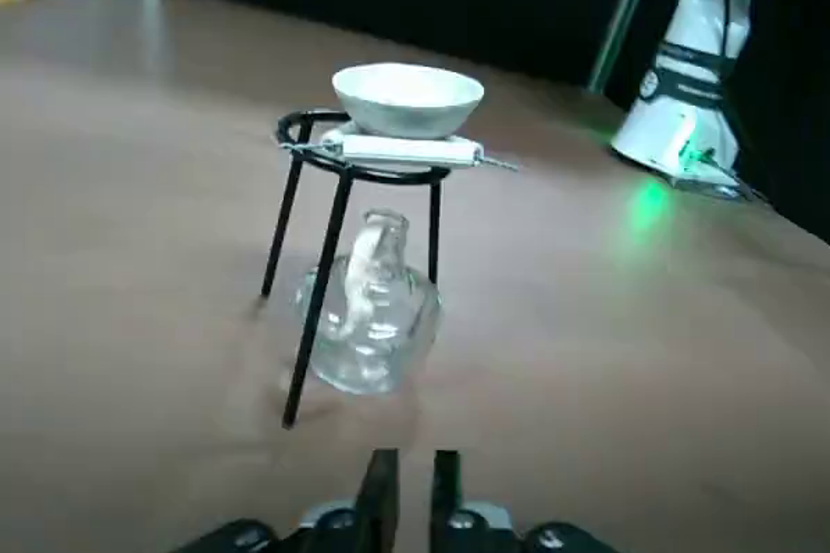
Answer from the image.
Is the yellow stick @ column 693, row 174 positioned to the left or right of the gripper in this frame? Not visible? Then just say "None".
None
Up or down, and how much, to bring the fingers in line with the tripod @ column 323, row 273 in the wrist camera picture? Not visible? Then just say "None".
up 5.3 centimetres
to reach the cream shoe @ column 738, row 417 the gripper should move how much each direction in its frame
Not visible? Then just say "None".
None
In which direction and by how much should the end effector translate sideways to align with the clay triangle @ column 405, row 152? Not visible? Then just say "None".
left 1.1 centimetres
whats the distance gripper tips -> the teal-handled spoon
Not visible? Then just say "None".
None
